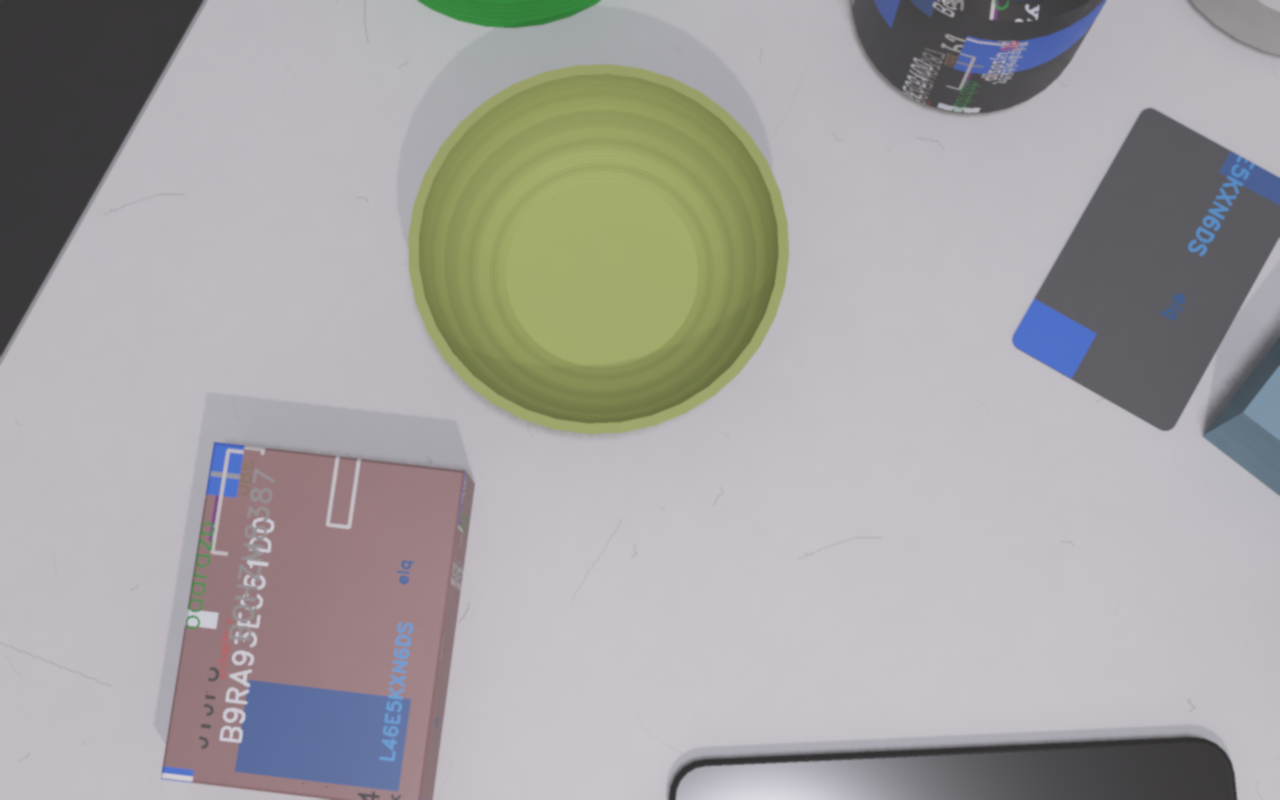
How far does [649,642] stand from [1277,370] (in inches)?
7.53

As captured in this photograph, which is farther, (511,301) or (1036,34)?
(511,301)

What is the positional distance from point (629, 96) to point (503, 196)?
0.048 m

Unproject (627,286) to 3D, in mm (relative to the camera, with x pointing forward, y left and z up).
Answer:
(570, 4, 34)

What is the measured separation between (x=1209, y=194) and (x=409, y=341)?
244 mm

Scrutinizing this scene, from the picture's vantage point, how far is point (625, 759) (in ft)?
1.803

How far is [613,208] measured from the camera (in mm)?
575

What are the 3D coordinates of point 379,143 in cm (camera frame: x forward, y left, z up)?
(58.3, 7.9, 7.8)

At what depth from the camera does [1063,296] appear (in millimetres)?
571

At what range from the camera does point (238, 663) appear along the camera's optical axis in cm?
52.8

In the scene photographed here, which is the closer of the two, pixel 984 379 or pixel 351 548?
pixel 351 548

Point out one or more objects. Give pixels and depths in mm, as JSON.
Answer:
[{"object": "box", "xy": [319, 626], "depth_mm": 529}, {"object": "bowl", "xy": [598, 249], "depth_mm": 572}]

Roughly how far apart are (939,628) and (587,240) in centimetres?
15.4

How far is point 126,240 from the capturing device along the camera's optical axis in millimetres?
579

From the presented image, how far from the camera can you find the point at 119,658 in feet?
1.826

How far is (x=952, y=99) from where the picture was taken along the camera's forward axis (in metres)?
0.566

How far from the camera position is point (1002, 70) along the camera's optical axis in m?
0.540
